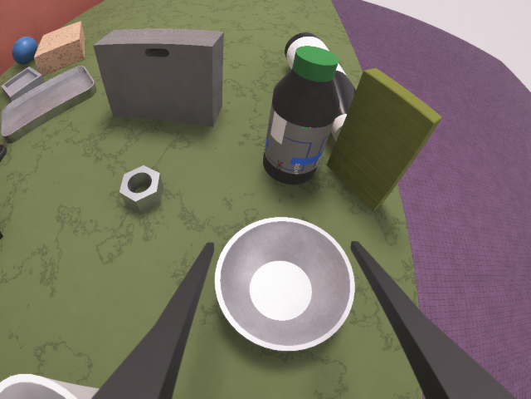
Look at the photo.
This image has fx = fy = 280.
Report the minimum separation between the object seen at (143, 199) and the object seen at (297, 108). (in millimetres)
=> About 92 mm
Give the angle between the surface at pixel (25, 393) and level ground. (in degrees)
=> About 84°
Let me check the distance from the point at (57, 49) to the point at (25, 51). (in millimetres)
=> About 120 mm
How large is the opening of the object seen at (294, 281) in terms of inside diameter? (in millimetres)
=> About 82 mm
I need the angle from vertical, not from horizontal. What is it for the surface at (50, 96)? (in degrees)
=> About 90°
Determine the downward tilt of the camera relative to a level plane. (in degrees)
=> About 55°
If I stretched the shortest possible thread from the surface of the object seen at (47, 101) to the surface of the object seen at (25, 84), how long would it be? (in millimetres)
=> About 18 mm
